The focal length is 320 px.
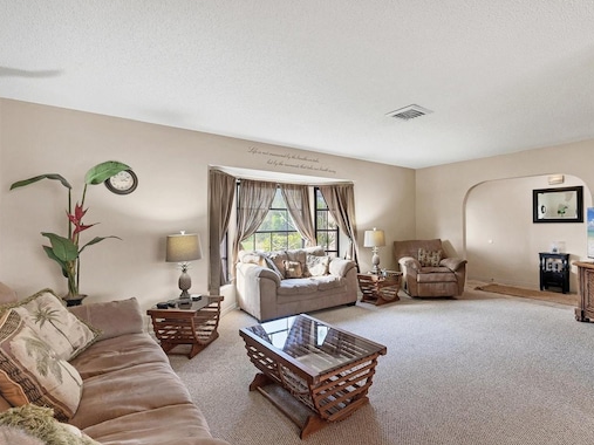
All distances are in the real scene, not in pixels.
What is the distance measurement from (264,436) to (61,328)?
4.61ft

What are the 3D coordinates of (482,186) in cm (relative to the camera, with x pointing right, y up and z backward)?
(396, 76, -652)

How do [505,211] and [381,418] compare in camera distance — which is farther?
[505,211]

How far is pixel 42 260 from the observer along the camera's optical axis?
328 centimetres

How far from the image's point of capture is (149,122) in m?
3.77

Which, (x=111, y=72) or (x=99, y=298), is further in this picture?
(x=99, y=298)

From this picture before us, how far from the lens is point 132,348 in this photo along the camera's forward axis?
2249 millimetres

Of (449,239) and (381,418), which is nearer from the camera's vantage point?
(381,418)

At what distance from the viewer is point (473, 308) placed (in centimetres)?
450

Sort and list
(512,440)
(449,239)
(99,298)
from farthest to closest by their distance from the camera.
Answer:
(449,239) → (99,298) → (512,440)

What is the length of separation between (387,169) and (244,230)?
121 inches

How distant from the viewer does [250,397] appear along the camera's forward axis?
7.85 ft

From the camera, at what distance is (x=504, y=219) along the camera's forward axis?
626cm

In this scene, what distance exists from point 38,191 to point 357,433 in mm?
3539

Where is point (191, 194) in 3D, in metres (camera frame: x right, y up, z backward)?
(-1.30, 0.34, -4.10)

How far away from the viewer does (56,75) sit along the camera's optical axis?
8.74ft

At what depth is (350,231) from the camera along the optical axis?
575cm

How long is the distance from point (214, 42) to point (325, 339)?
2331 mm

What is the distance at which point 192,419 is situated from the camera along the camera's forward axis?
4.75ft

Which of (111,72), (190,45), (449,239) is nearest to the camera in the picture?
(190,45)

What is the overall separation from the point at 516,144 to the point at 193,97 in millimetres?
4462

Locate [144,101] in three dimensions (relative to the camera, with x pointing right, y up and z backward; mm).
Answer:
(-1426, 1147, -3128)

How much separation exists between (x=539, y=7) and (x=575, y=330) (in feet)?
11.8
